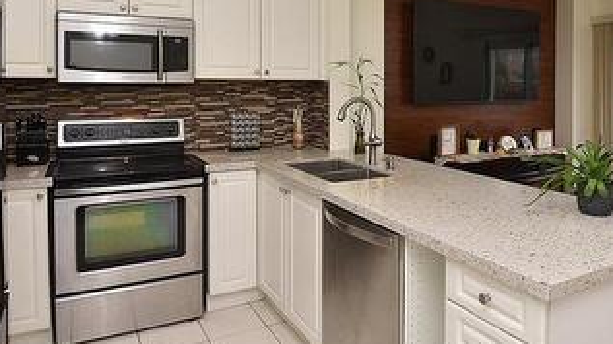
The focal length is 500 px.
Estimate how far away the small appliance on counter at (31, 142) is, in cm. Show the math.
Edges: (31, 111), (32, 165)
Real size ~ 29.4 cm
Size in pixels = sqrt((32 - 31)**2 + (165 - 111)**2) = 54 px
Distance = focal length * real size / size in pixels = 500 * 29.4 / 54 = 272.2 cm
